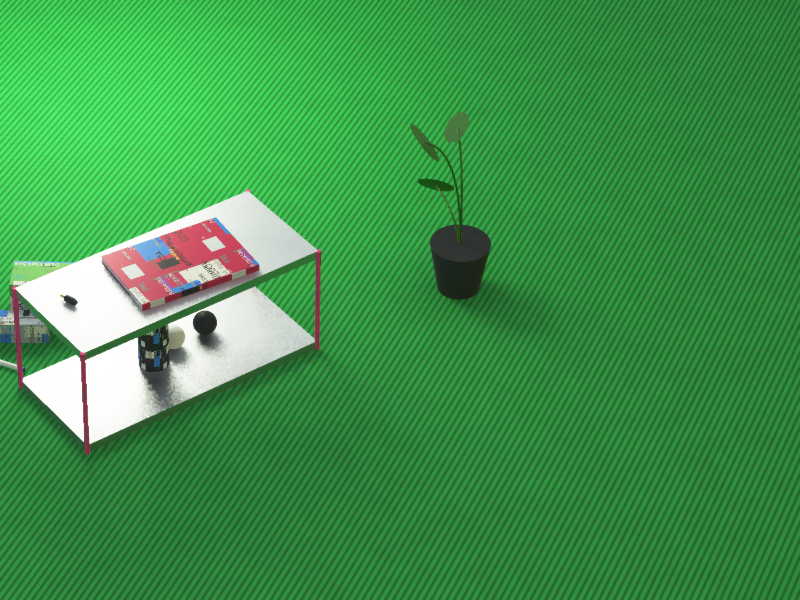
The camera's distance to the ball at (176,336) comes out to 17.3 ft.
Measured from the camera, the point at (60,366) is 17.2 ft away.
From the viewpoint of this photo, the point at (428,450) is 16.9 ft away.
The depth of the point at (12,479) is 16.6 ft.
The camera's distance to the book at (179,263) comes out to 16.9 ft.
From the look of it, the point at (269,354) is 17.4 ft from the camera.
The book at (179,263) and the ball at (176,336) are 0.6 ft apart.
The point at (194,494) lies at roughly 16.5 ft from the camera.
